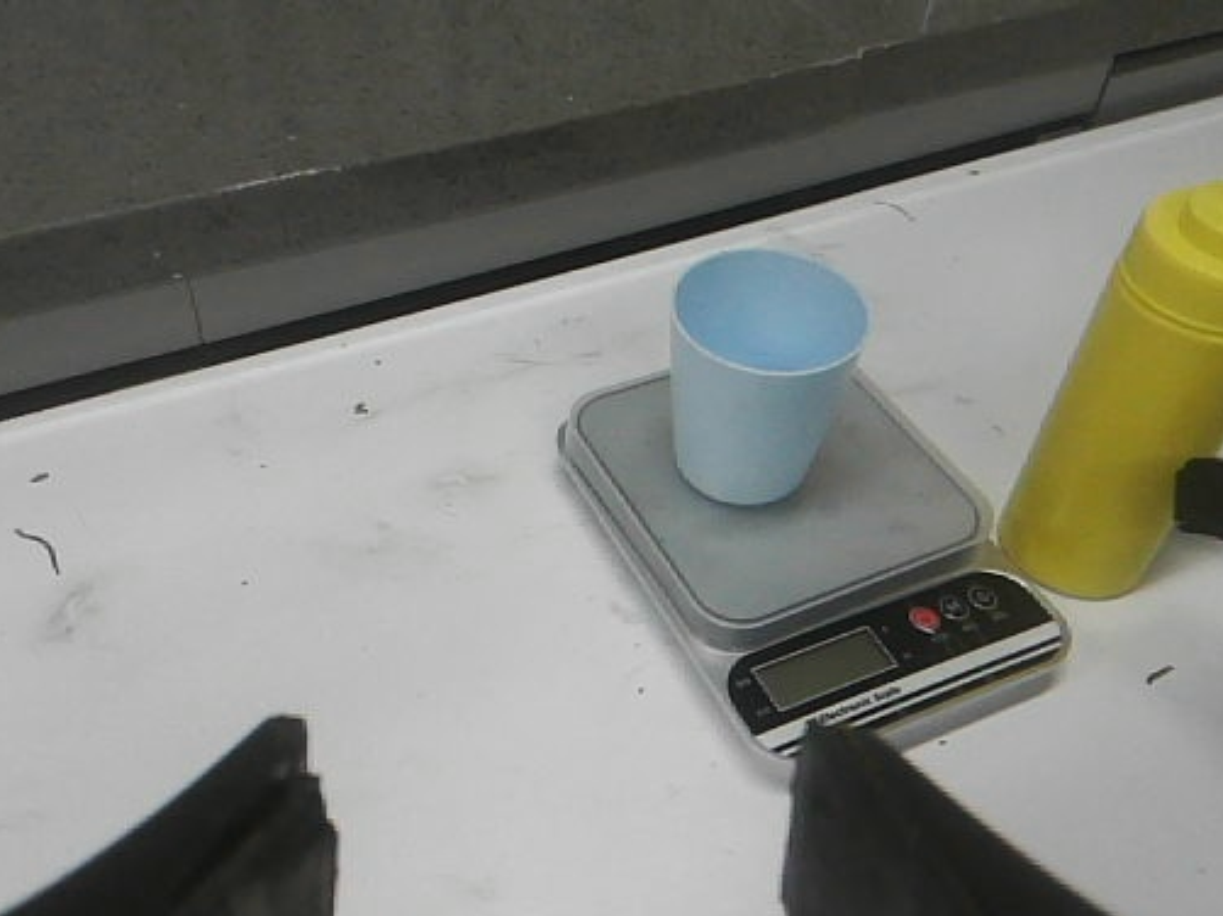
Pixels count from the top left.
With the camera looking straight north, which compass direction, east or west, leads from the cup toward the bottle seen at column 1214, row 278?
east
If the arm must grab whichever item is horizontally nearer the left edge of the image, which does it take, the bottle seen at column 1214, row 278 or the cup?
the cup
